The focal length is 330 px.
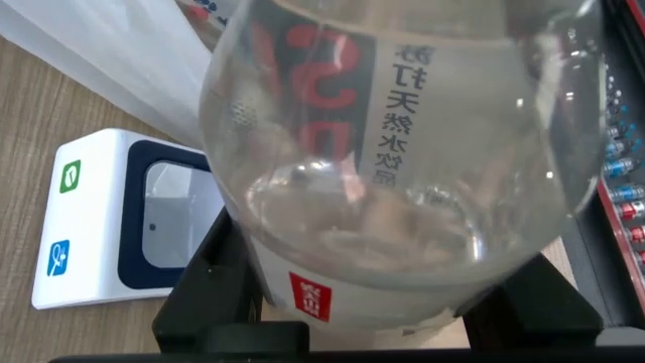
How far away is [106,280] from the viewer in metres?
0.163

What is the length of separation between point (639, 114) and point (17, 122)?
2.116m

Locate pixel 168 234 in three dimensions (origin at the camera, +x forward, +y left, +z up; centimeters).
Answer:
(19.6, 9.1, -3.2)

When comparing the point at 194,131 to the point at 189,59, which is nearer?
the point at 189,59

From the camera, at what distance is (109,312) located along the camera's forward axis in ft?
0.689

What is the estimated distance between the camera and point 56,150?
20.6 centimetres

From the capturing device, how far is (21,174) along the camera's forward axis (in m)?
0.190

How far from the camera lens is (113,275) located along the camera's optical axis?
0.166 meters

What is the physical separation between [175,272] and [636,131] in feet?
6.650

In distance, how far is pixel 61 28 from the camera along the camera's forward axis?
18.4 centimetres

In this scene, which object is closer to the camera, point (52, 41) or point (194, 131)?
point (52, 41)

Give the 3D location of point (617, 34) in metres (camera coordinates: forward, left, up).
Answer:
(1.566, -1.418, 0.700)

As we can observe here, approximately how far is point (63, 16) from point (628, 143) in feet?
6.685

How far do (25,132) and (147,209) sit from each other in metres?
0.089

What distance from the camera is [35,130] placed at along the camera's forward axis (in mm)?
200

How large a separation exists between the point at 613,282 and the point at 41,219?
6.770ft

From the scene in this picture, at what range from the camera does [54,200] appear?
189 millimetres

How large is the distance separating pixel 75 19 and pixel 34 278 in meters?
0.145

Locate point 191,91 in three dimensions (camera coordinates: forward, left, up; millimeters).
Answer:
(218, 86, 60)

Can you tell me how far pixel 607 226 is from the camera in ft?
4.996
